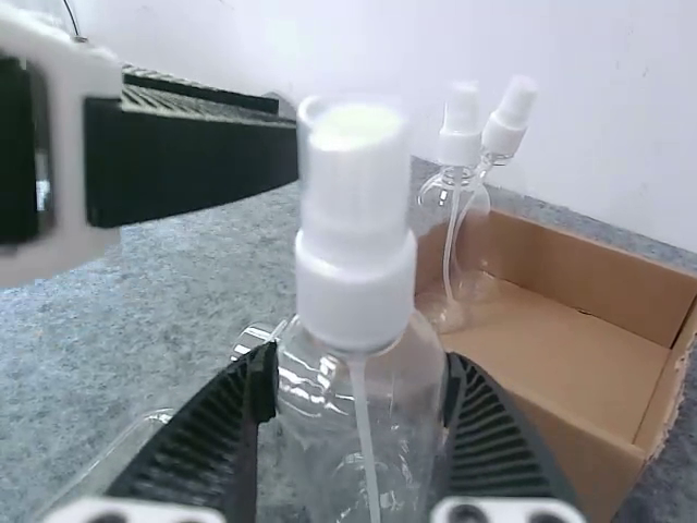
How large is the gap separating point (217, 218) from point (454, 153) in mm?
232

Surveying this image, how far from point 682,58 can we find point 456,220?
22.3 centimetres

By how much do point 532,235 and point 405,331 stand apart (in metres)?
0.249

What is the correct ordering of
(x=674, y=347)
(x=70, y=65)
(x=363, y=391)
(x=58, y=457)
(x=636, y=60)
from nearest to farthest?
(x=70, y=65)
(x=363, y=391)
(x=58, y=457)
(x=674, y=347)
(x=636, y=60)

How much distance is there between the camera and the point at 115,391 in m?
0.264

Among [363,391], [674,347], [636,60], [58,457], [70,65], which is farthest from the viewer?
[636,60]

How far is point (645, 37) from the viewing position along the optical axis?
0.374 metres

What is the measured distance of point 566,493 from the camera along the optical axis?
79 mm

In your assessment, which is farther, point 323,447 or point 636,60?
point 636,60

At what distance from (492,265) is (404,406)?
264 millimetres

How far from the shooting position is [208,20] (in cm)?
75.8

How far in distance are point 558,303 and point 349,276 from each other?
281 millimetres

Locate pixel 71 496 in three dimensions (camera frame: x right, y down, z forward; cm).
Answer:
(-12.7, 10.3, 21.6)

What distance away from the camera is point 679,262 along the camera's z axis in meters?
0.391

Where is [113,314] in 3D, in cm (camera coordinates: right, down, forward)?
(-15.7, 3.3, 31.6)

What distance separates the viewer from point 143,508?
0.235ft

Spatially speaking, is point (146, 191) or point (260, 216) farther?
point (260, 216)

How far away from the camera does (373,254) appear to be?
97 mm

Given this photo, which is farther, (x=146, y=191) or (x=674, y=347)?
(x=674, y=347)

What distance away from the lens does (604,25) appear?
1.280 feet

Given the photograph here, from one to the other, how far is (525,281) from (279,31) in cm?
49.7

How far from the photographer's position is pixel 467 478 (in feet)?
0.278

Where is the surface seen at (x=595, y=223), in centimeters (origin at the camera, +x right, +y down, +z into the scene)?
(21.4, -3.5, 44.7)
